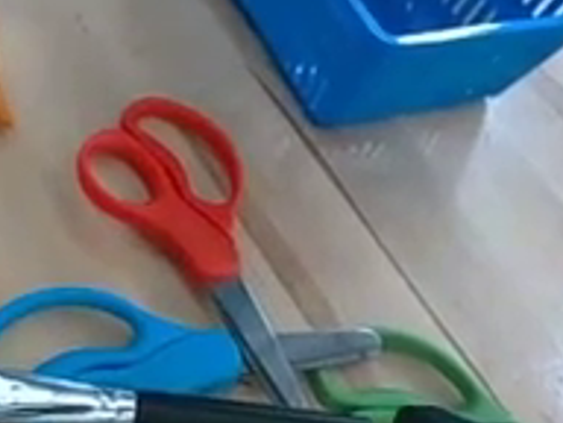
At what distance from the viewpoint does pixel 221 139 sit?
13.27 inches

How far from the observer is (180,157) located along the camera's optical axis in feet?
1.096

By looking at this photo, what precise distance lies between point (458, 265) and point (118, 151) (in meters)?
0.125

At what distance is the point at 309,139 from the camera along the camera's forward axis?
0.365 metres

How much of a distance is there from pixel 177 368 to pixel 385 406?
6.7cm

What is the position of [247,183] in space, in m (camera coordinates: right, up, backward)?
(-0.013, 0.009, -0.340)

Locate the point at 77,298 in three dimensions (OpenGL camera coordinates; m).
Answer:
(-0.060, -0.025, -0.278)

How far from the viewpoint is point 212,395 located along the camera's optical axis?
0.915 ft

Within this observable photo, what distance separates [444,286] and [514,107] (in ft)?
0.348

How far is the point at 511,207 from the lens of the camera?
1.256 feet

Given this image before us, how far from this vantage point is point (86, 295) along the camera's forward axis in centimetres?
27.9

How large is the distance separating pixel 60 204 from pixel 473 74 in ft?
0.518

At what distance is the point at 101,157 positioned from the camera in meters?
0.321

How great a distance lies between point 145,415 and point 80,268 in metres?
0.062

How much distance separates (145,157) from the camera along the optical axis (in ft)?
1.051

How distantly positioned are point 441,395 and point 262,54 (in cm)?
14.7

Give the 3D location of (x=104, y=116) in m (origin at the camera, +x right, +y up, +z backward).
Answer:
(-0.062, 0.033, -0.334)

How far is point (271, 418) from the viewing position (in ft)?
0.853
